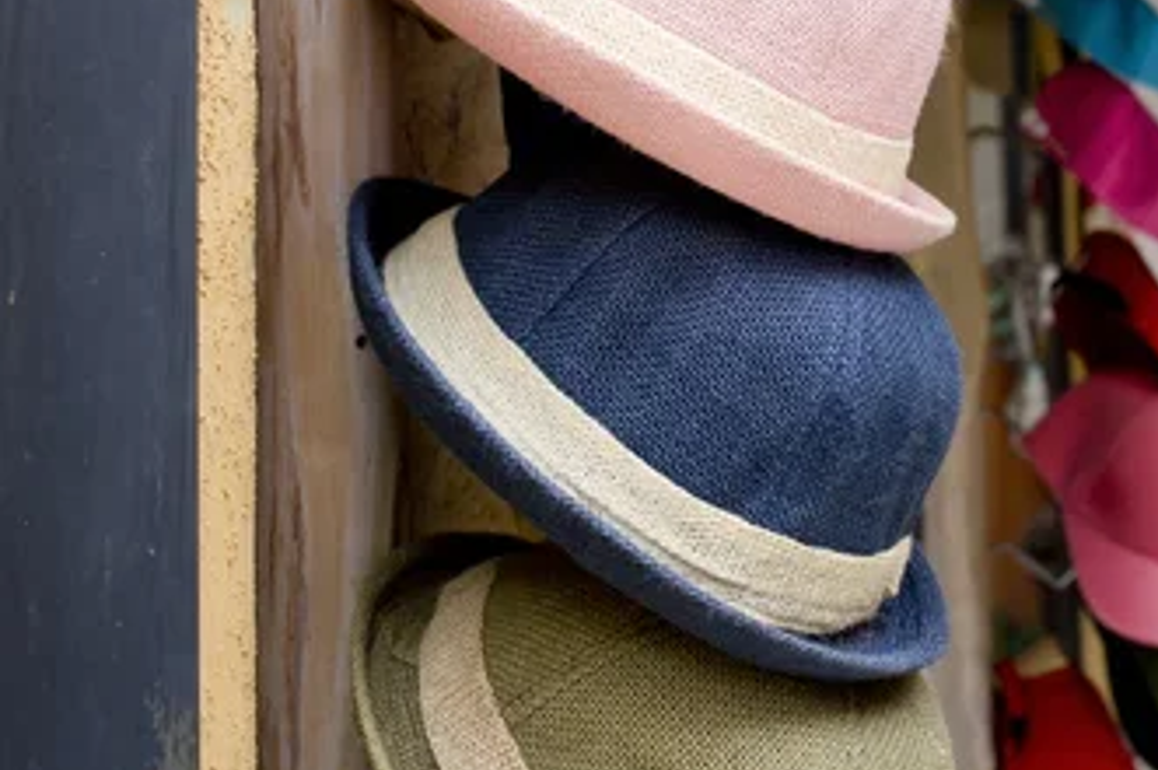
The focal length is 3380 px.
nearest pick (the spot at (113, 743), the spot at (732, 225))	The spot at (113, 743).
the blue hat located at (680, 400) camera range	1.3 m.
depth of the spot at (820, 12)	1.3 m.
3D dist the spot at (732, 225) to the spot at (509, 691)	0.2 m.
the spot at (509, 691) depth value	1.3 m.
